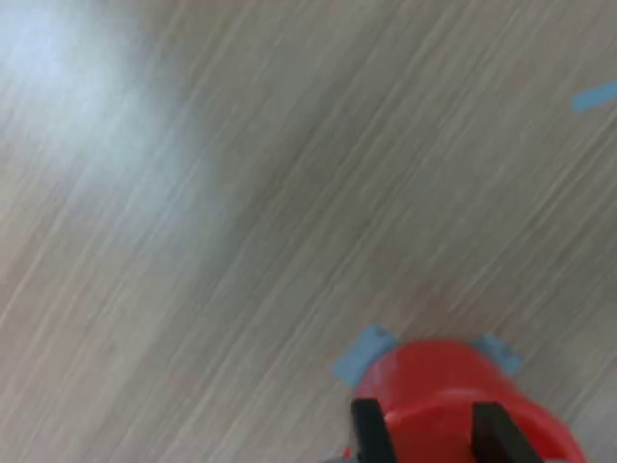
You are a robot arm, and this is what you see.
distance from camera to the surface at x=273, y=234? The distance between the lens and the surface at x=273, y=234 is 11.0 in.
the depth at the surface at x=326, y=282? The distance between the lens and the surface at x=326, y=282 is 11.2 in.
What's the range from the camera to the surface at x=101, y=412? Along the camera's viewing axis, the surface at x=101, y=412 is 11.9 in out.
camera to the surface at x=181, y=211 distance pls The estimated depth of the surface at x=181, y=211 from the camera is 11.0 in.
Can you tell if the surface at x=178, y=99 is more than 20 in away from the camera? Return a boolean. false
Estimate how far the surface at x=14, y=221 lies from the surface at x=489, y=348 in the physical scene. From the surface at x=489, y=348 to the surface at x=14, y=221 it is 9.3 in.
Please report the distance between the lens and the surface at x=14, y=221. The z-distance from the camera to the surface at x=14, y=221 is 11.3 in.
